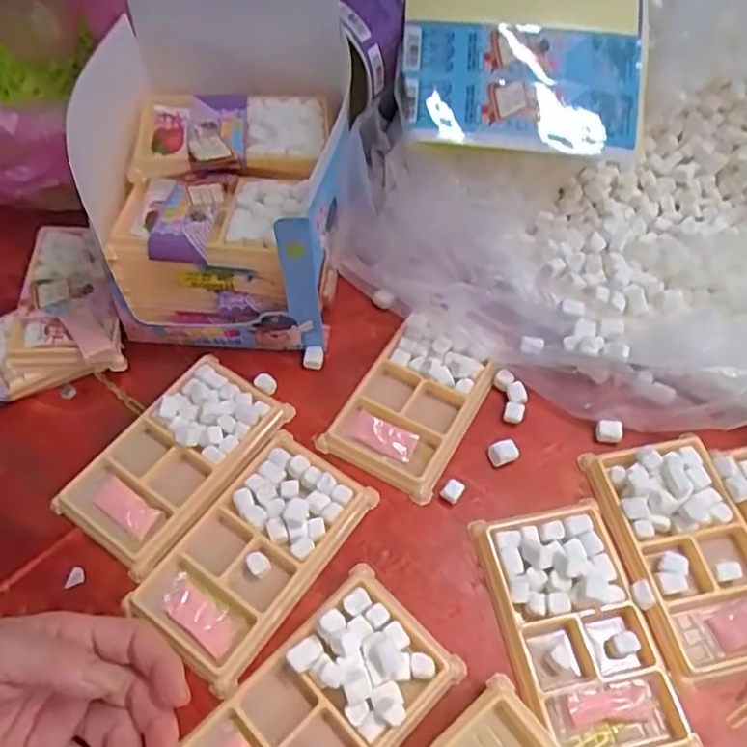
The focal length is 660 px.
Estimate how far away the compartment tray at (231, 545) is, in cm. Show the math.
Edges: (341, 471), (175, 650)
Actual size ~ 14.0 cm
Size in pixels = sqrt((341 - 175)**2 + (650 - 471)**2) = 244 px
Distance = focal length * actual size / size in pixels = 660 * 14.0 / 244 = 37.9 cm
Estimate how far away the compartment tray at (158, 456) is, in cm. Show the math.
Edges: (245, 380), (97, 543)
Actual size ~ 13.8 cm
Size in pixels = sqrt((245 - 97)**2 + (543 - 380)**2) = 220 px
Distance = focal length * actual size / size in pixels = 660 * 13.8 / 220 = 41.4 cm
